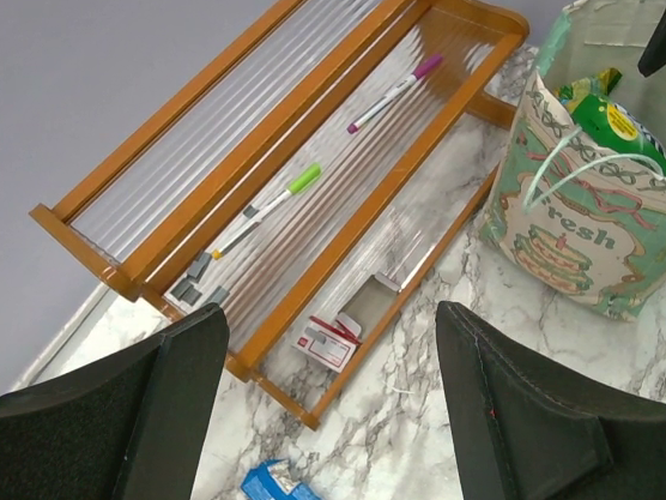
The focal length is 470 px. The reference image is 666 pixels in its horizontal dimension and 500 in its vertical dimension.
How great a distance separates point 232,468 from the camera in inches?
20.52

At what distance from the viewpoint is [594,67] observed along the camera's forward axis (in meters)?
0.48

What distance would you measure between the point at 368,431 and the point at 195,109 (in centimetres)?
36.8

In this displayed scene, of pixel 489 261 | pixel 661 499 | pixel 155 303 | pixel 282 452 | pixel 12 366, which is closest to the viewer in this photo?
pixel 661 499

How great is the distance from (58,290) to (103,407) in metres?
0.64

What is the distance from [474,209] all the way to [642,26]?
0.849 feet

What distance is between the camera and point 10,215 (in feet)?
1.77

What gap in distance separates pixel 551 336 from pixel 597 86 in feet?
0.90

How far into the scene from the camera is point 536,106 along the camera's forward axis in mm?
380

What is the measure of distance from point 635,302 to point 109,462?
53.1 centimetres

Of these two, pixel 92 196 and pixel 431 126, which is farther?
pixel 431 126

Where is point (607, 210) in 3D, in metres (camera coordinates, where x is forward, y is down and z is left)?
(0.354, -0.031, -0.214)

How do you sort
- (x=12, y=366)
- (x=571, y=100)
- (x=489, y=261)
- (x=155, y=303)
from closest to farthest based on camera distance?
(x=155, y=303) → (x=571, y=100) → (x=489, y=261) → (x=12, y=366)

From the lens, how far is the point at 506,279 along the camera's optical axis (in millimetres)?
560

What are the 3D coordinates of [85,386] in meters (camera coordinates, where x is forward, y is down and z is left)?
(0.082, 0.024, 0.043)

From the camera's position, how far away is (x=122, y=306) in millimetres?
648

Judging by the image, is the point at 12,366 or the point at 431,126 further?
the point at 12,366

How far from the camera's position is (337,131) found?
0.52 meters

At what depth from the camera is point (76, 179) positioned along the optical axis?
589 mm

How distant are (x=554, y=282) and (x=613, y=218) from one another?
144 mm

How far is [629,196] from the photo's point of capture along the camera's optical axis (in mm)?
329

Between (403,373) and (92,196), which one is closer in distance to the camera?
(92,196)

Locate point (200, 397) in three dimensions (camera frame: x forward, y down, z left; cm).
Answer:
(12.3, 3.8, 3.4)
